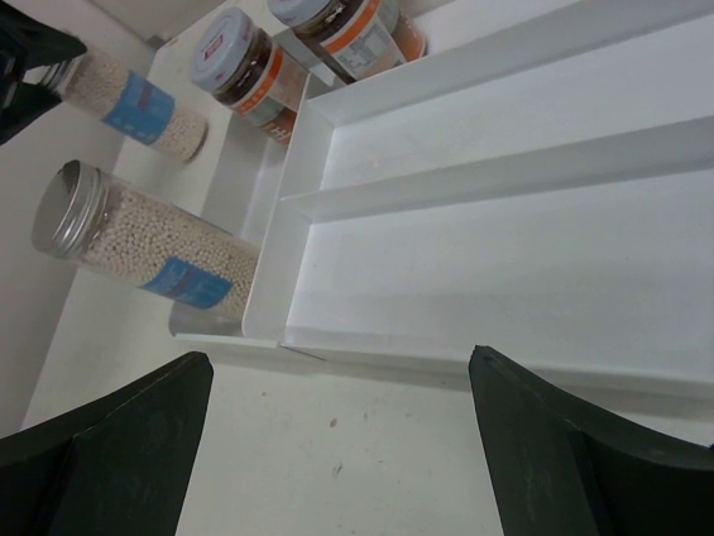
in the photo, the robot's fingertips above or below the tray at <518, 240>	below
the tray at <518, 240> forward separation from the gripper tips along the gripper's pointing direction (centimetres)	10.2
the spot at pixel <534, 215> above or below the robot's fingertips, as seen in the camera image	above
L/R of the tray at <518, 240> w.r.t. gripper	right
